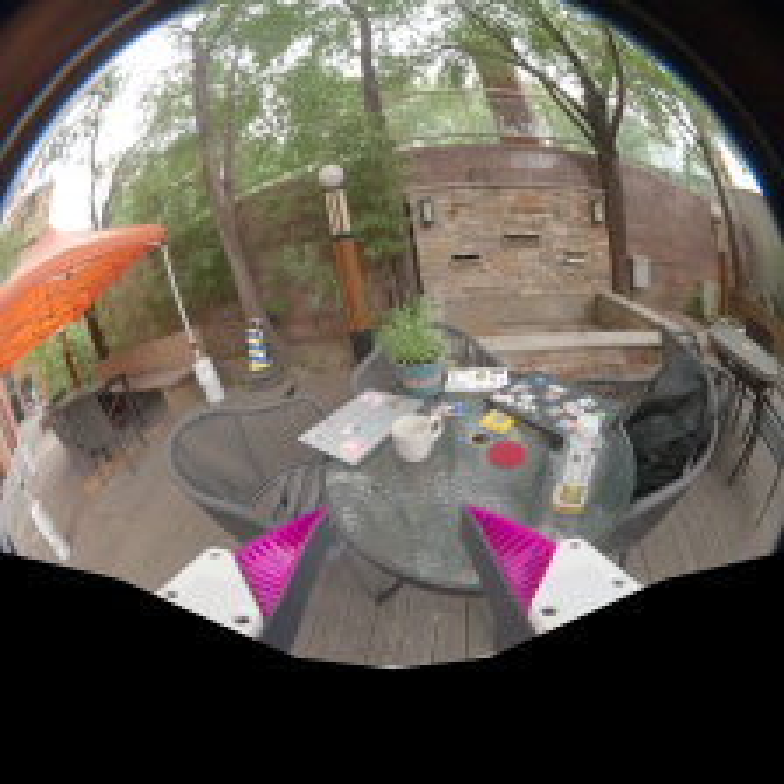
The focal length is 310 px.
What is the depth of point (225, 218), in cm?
261.8
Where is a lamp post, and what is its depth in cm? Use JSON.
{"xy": [344, 250], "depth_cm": 255.7}
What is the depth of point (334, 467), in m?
0.724
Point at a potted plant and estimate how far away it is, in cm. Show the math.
Position in the image: (411, 348)
Endpoints: (395, 309), (437, 393)
Apparent span = sqrt((437 - 395)^2 + (393 - 309)^2) = 94 px
Real span: about 29.6 cm
Depth = focal length * real span / apparent span = 310 * 29.6 / 94 = 97.6 cm
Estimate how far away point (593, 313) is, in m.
3.152
